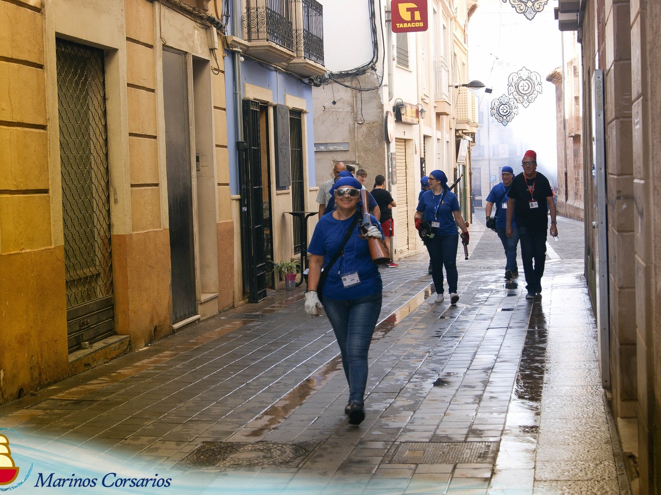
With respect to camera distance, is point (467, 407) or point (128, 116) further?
point (128, 116)

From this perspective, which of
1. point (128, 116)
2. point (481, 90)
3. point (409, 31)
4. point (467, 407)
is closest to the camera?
point (467, 407)

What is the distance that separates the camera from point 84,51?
357 inches

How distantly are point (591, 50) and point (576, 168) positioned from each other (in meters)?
34.8

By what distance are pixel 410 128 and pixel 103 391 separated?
18784 mm

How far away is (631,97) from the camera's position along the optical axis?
5.26 m

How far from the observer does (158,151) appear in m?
10.3

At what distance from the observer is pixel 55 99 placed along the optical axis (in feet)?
26.4

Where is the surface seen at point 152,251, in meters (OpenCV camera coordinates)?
(-1.99, 0.05, 10.05)

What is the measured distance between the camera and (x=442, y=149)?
33334mm

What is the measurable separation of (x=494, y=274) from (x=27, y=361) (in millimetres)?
10215

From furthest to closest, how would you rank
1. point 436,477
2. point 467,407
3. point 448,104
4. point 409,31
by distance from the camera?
1. point 448,104
2. point 409,31
3. point 467,407
4. point 436,477

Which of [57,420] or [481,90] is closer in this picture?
[57,420]

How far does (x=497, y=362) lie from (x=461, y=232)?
5.15 m

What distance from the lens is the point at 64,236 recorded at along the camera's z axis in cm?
856

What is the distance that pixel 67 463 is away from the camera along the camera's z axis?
5.39 metres

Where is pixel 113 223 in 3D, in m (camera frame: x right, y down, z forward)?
(-2.26, -0.25, 9.37)

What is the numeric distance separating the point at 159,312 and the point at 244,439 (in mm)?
4661

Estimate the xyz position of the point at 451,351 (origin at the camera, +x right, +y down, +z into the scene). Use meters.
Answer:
(1.16, 1.00, 8.61)

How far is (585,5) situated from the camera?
11867 millimetres

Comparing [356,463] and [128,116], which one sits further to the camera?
[128,116]

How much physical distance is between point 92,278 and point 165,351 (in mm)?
1069

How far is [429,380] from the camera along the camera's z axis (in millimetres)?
7338
